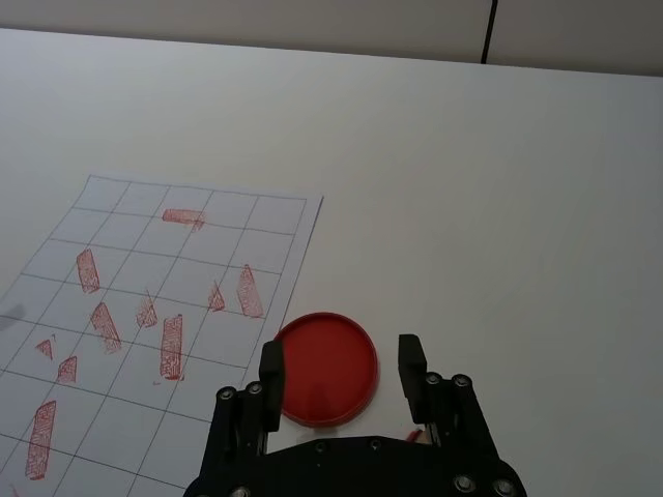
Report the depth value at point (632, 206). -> 274 millimetres
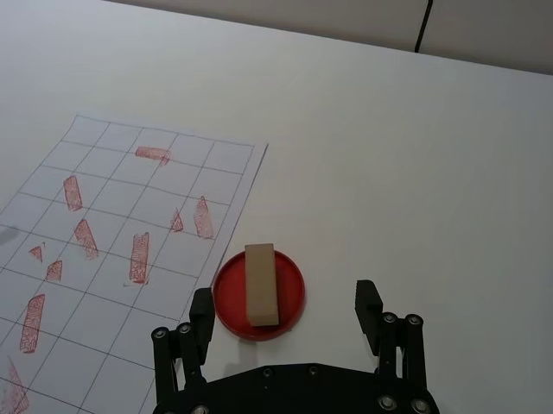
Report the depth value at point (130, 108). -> 349 millimetres
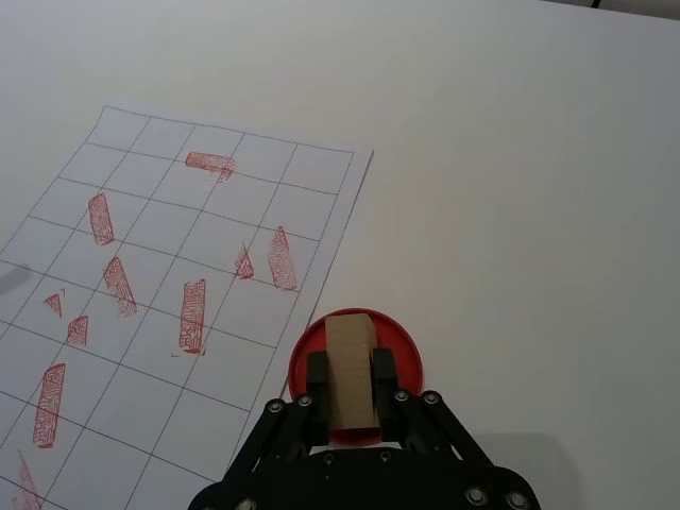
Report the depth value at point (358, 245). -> 239 millimetres
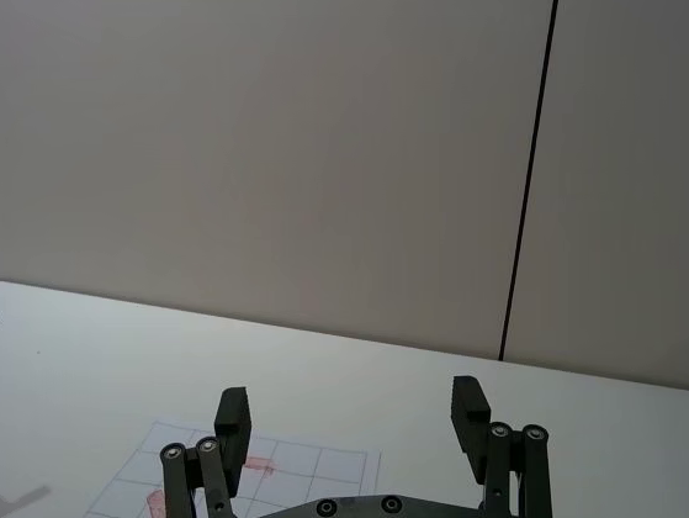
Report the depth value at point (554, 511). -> 361 millimetres
